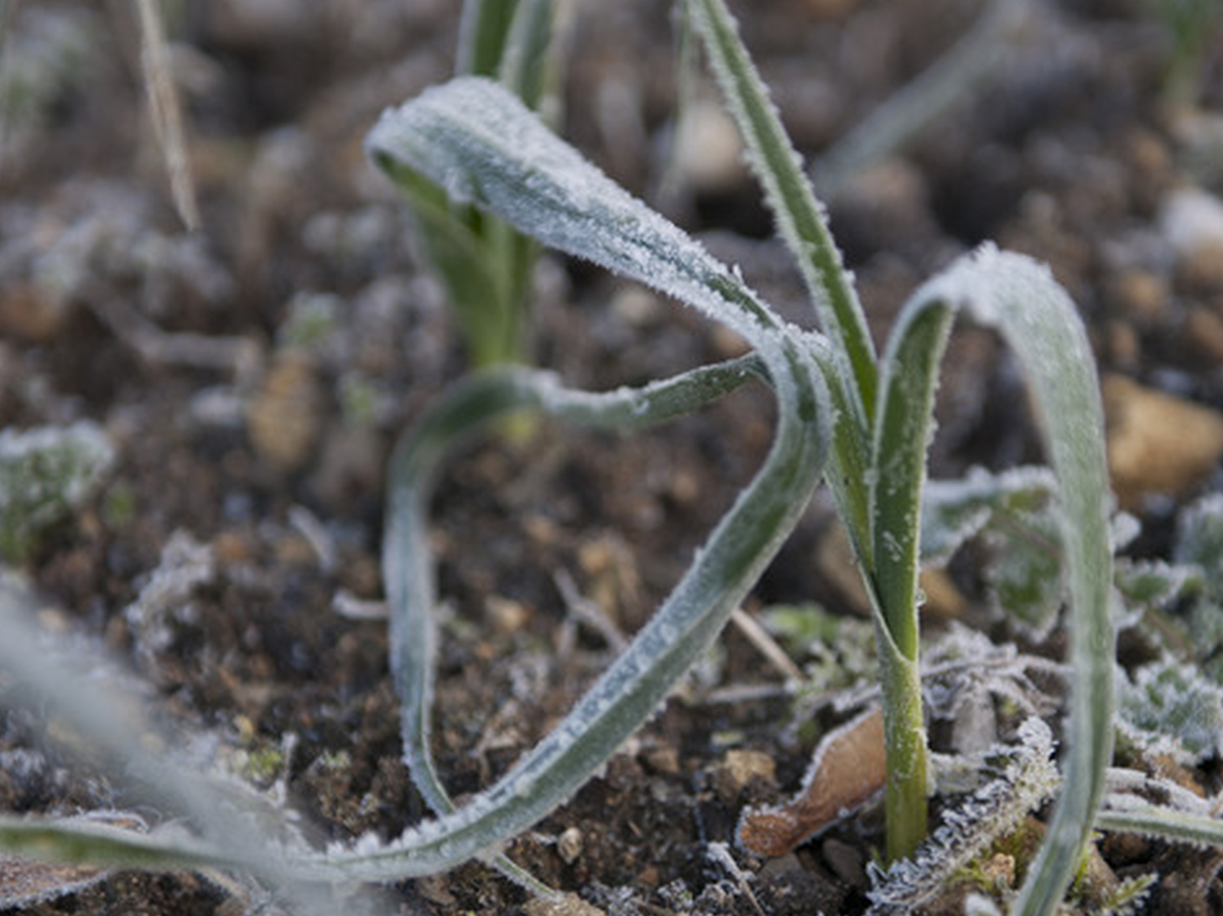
* **farther one between the thin green stalk seen at <901, 565> and the point at <19, 357>:** The point at <19, 357>.
* **farthest of the point at <352, 664> and the point at <1081, 105>:** The point at <1081, 105>.
* **depth reading for the tan pebble seen at <1159, 441>:** 245 millimeters.
* **sensor-to-point at <214, 407> distance:** 258 millimeters.
* **the thin green stalk seen at <901, 565> distance from the tan pebble seen at <1159, 441>:** 73 millimeters.
